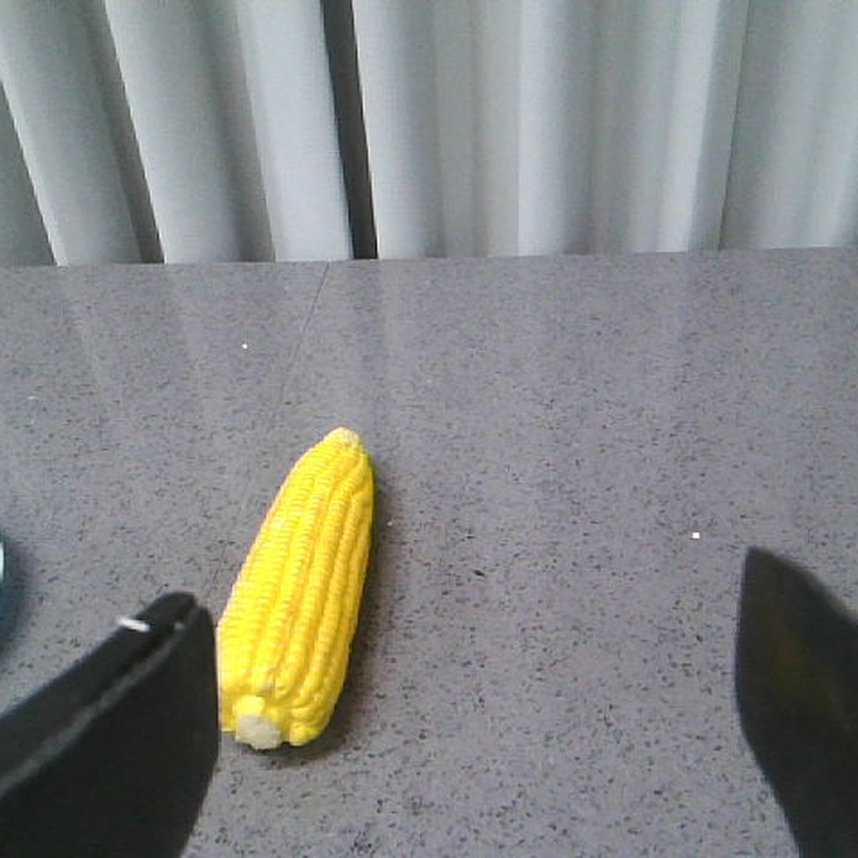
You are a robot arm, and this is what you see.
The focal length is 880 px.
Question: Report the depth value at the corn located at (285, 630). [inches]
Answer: ~12.7 in

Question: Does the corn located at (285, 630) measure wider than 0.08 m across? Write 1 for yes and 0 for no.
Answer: 0

